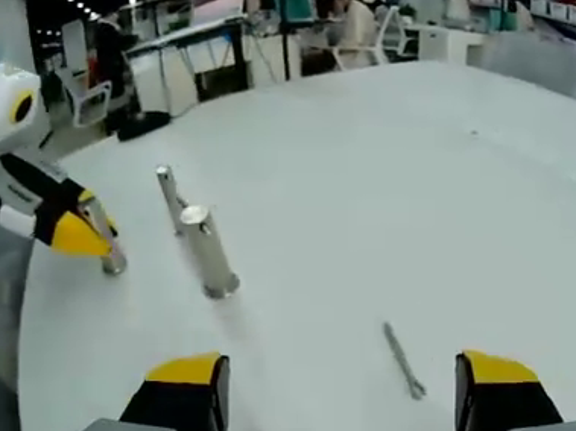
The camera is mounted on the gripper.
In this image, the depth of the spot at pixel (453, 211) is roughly 10.2 inches.
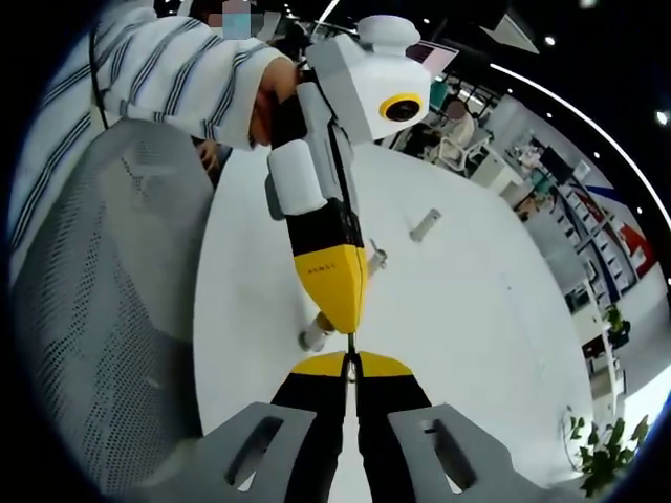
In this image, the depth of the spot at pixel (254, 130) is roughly 4.7 inches.
